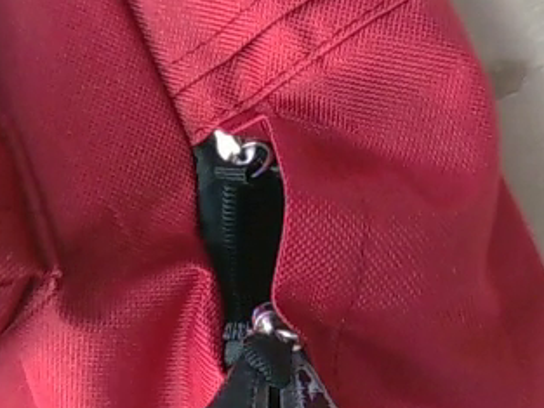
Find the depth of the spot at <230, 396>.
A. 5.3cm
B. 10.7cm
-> B
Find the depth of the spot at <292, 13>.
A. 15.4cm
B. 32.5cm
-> A
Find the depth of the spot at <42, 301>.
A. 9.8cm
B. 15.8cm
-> B
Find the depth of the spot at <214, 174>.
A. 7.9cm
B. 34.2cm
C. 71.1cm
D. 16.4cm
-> D
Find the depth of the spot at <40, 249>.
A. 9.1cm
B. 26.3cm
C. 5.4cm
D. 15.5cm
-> D
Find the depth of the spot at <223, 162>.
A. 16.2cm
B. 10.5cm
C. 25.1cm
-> A
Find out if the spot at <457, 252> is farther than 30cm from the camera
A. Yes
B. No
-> B
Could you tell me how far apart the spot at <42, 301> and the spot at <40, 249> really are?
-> 1.3cm
